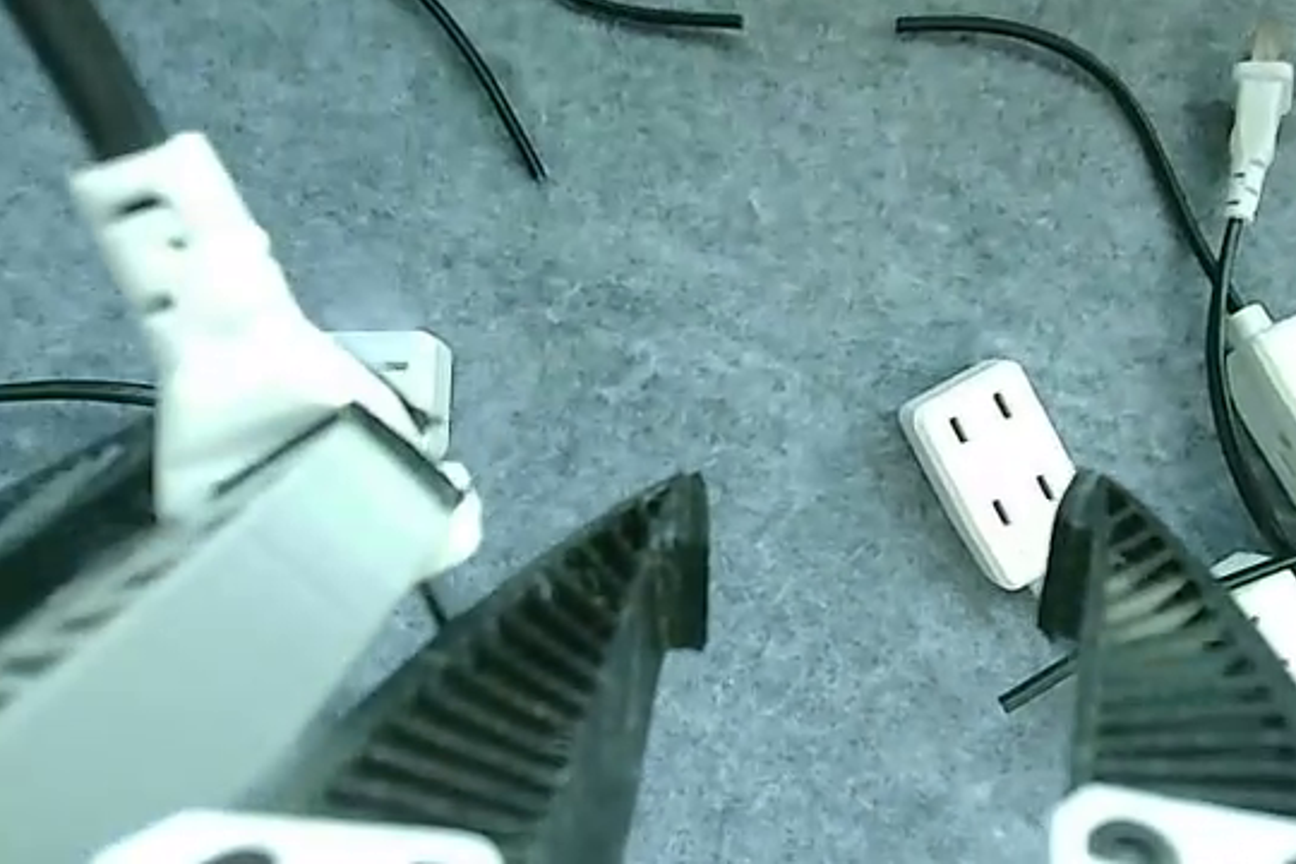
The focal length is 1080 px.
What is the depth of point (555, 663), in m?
0.094
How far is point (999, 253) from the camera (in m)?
0.287
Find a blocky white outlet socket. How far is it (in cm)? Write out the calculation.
Location: (994, 469)
Edges: (945, 508), (1063, 444)
Size in the image = sqrt((1063 - 945)^2 + (508 - 444)^2) = 134 px
Actual size: about 3.2 cm
Distance = focal length * actual size / size in the image = 1080 * 3.2 / 134 = 25.8 cm
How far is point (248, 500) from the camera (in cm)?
8.9
